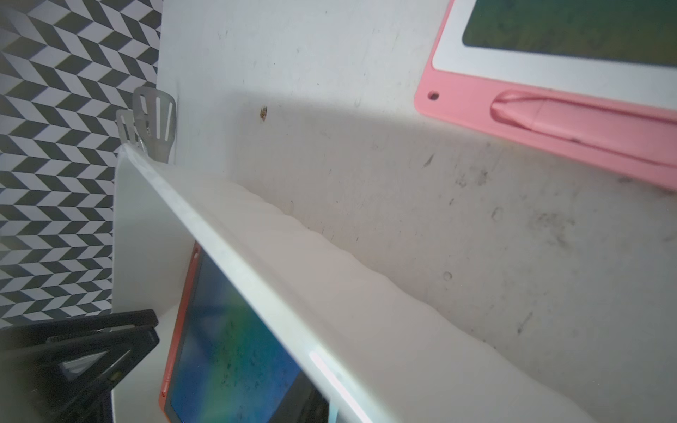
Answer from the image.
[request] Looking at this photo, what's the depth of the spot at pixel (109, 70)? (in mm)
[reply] Around 389 millimeters.
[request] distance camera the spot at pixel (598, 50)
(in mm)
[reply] Around 69 millimeters.
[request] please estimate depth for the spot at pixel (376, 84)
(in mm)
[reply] Around 125 millimeters.
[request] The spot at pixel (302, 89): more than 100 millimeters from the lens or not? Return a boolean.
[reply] True
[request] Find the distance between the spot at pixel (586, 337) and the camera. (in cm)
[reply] Around 7.7 centimeters.
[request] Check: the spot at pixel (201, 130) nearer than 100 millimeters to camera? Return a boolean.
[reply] False
